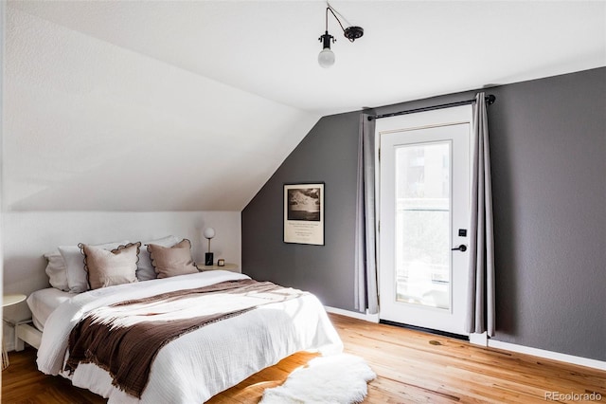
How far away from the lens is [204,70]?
319 cm

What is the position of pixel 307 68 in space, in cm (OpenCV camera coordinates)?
(3, -107, 318)

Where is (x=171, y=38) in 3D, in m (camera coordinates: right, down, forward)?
(-0.87, -1.08, 2.60)

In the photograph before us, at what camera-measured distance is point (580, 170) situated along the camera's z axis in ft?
10.5

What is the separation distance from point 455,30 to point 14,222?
12.7 feet

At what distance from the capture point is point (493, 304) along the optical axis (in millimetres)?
3445

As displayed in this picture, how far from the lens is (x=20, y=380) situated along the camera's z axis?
2902 mm

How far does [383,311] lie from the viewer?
429 cm

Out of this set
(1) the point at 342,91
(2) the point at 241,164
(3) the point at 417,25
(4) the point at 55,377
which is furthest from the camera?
(2) the point at 241,164

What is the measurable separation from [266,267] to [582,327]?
3521 millimetres

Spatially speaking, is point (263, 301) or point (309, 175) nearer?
point (263, 301)

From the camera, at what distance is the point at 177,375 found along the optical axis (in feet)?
7.22

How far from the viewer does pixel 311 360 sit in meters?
3.23

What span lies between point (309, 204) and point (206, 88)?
6.49 feet

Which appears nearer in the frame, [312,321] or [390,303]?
[312,321]

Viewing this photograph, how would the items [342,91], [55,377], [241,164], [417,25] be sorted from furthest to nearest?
1. [241,164]
2. [342,91]
3. [55,377]
4. [417,25]

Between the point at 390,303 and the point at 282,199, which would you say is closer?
the point at 390,303

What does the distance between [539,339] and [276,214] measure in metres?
3.18

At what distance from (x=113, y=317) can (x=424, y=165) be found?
307cm

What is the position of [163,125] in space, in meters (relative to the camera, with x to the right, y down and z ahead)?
(-1.26, -0.69, 3.56)

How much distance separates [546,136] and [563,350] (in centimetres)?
179

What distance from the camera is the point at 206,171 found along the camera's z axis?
4523 millimetres

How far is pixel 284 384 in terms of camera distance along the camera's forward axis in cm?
279
